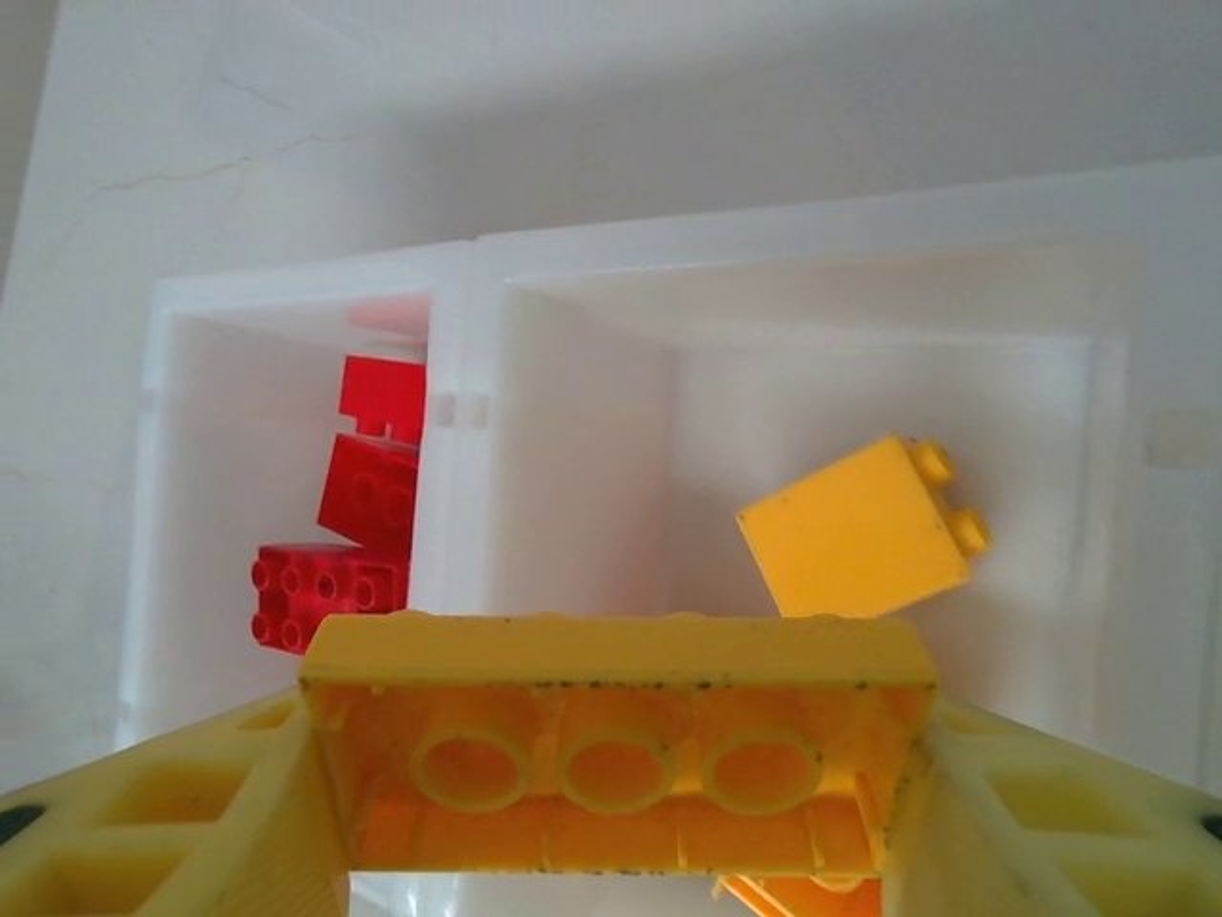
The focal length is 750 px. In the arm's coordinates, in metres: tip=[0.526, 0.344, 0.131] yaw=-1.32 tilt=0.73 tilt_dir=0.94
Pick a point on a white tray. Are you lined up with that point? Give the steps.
White tray: pixel (476, 306)
Where the gripper would land if it went straight down: (618, 726)
Gap right in the image ≈ -0.052 m
Gap up in the image ≈ 0.068 m
Image right, in the arm's axes = (cos(yaw), sin(yaw)) = (cos(-1.32), sin(-1.32)) = (0.248, -0.969)
Image up, in the arm's axes = (-sin(yaw), cos(yaw)) = (0.969, 0.248)
Move = gap right × image right + gap up × image up = -0.052 × (0.248, -0.969) + 0.068 × (0.969, 0.248) = (0.053, 0.067) m
Goal = tip + move = (0.526, 0.344) + (0.053, 0.067) = (0.579, 0.411) m
Distance to move = √(0.053² + 0.067²) = 0.085 m
Lined up (within 0.02 m)? 0.085 ≥ 0.02, so no
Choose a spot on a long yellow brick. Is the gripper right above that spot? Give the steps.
Long yellow brick: pixel (617, 698)
Where the gripper would land if it went straight down: (618, 726)
Gap right in the image ≈ 0.008 m
Gap up in the image ≈ 0.007 m
Image right, in the arm's axes = (cos(yaw), sin(yaw)) = (cos(-1.32), sin(-1.32)) = (0.248, -0.969)
Image up, in the arm's axes = (-sin(yaw), cos(yaw)) = (0.969, 0.248)
Move = gap right × image right + gap up × image up = 0.008 × (0.248, -0.969) + 0.007 × (0.969, 0.248) = (0.009, -0.006) m
Goal = tip + move = (0.526, 0.344) + (0.009, -0.006) = (0.535, 0.338) m
Distance to move = √(0.009² + (-0.006)²) = 0.011 m
Lined up (within 0.02 m)? 0.011 < 0.02, so yes
